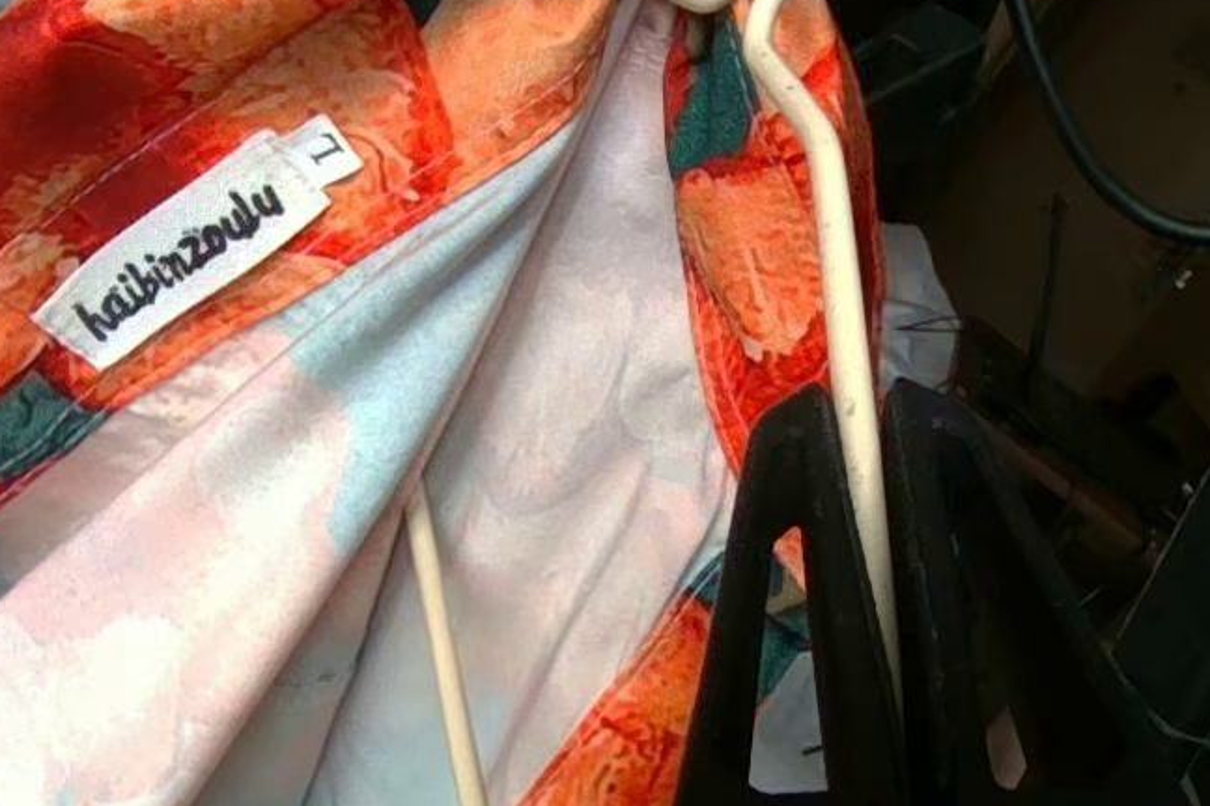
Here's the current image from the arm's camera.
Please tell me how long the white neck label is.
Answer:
6 centimetres.
